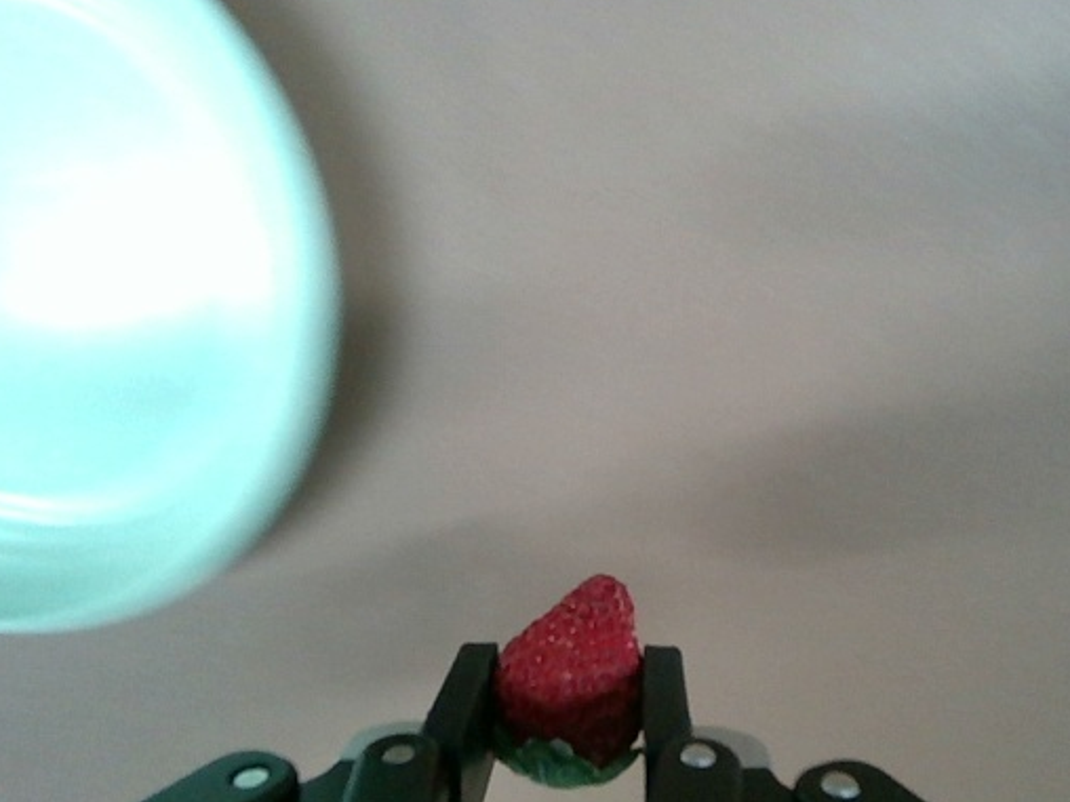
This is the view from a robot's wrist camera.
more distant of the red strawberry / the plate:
plate
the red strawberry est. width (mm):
26
